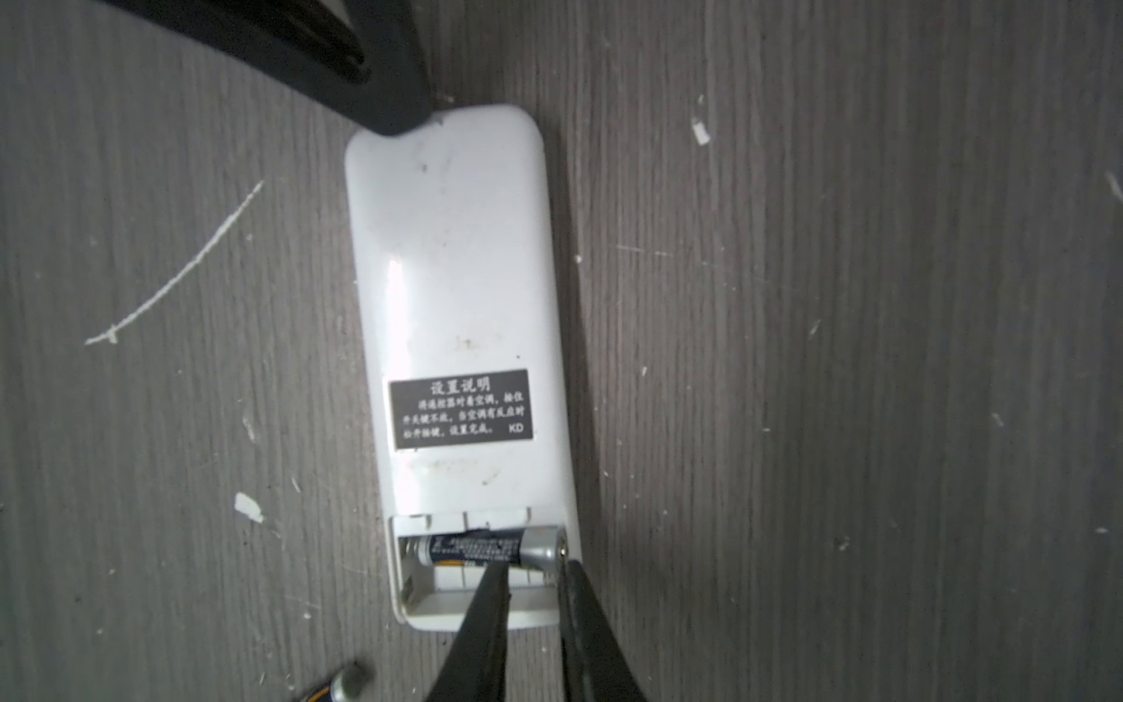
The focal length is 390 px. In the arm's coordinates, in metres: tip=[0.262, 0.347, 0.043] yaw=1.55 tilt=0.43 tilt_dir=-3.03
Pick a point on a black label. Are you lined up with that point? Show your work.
Black label: at (450, 410)
Where the gripper would land: (535, 564)
Gap right in the picture: about -0.022 m
Gap up in the picture: about 0.038 m
Picture right, in the arm's axes = (cos(yaw), sin(yaw)) = (cos(1.55), sin(1.55)) = (0.021, 1.000)
Picture up, in the arm's axes = (-sin(yaw), cos(yaw)) = (-1.000, 0.021)
Move = gap right * picture right + gap up * picture up = -0.022 * (0.021, 1.000) + 0.038 * (-1.000, 0.021) = (-0.038, -0.021) m
Target = tip + move = (0.262, 0.347) + (-0.038, -0.021) = (0.224, 0.326) m
Length of the move = sqrt((-0.038)^2 + (-0.021)^2) = 0.043 m
Lined up (within 0.02 m)? 0.043 >= 0.02, so no
